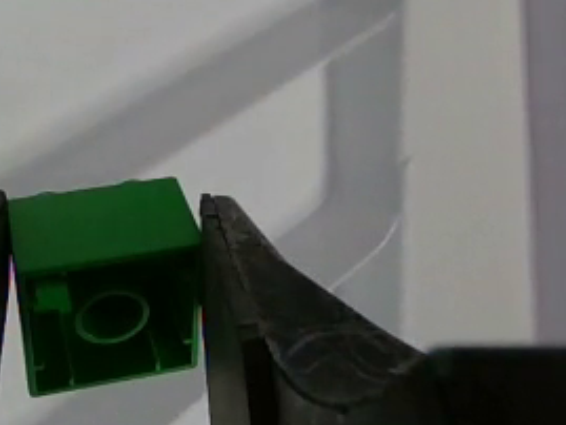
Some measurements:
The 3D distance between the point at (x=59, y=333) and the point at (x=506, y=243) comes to 51.7 cm.
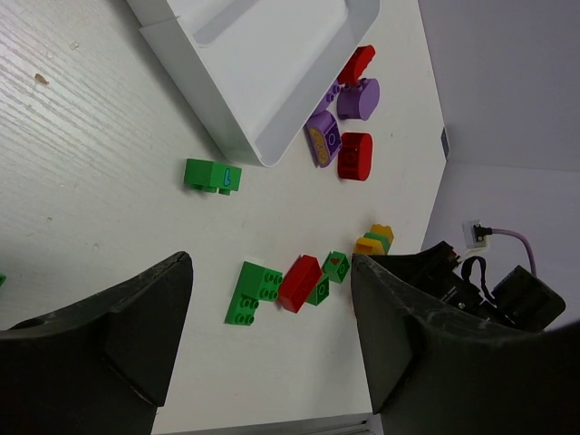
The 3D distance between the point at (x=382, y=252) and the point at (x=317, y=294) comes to 15.7 cm.
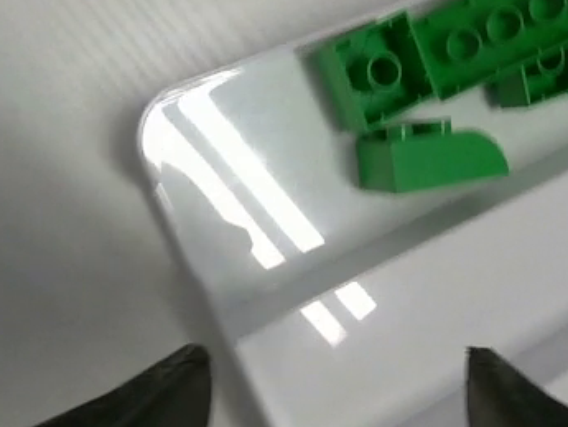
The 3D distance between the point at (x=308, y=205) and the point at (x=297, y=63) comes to 5.2 cm.
